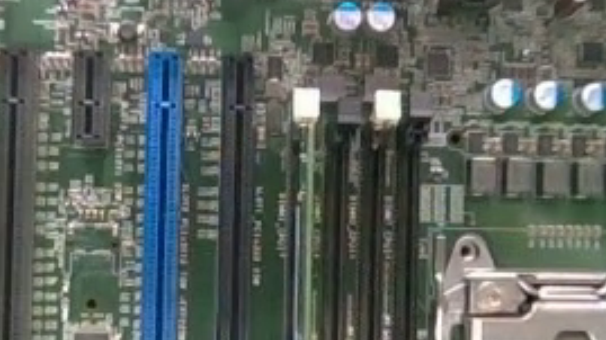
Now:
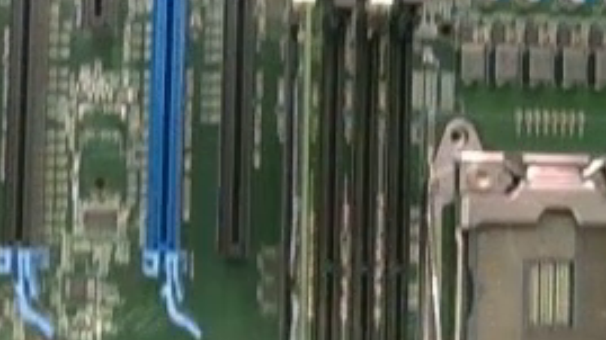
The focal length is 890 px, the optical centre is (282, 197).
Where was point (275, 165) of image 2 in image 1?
[276, 284]
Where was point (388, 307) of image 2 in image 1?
out of view
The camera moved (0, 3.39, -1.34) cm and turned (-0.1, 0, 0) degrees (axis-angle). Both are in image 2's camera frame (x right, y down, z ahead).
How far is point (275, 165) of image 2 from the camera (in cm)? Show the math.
Same point in image 1: (276, 284)
Lens distortion: small
Without the rotation = (276, 284) rotated by (0.1, 0, 0) degrees = (276, 282)
Disparity in y = 282 - 165 = 117 px
Pixels from centre = 282 - 197 = 85 px
Depth = (focal length * move down - pixels from centre * move ahead) / disparity = (890 * 3.39 - 85 * (-1.34)) / 117 = (3017.1 - (-113.9)) / 117 = 3131 / 117 = 26.8 cm
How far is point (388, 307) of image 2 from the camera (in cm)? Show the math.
Same point in image 1: out of view, so can't triangulate
Depth: about 26.5 cm
